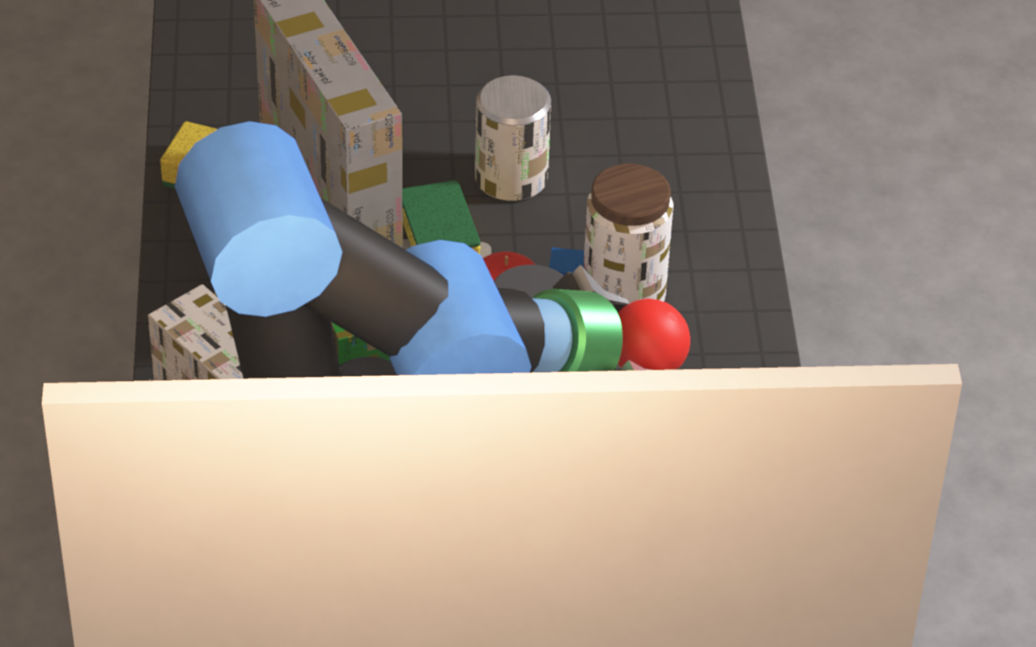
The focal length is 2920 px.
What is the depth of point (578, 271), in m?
2.420
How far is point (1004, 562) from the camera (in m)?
3.488
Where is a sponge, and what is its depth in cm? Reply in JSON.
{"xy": [438, 215], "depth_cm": 288.7}
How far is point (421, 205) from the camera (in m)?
2.896
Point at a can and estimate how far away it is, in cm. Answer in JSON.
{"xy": [512, 137], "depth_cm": 288.0}
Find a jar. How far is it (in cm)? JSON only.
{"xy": [629, 231], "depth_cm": 274.0}
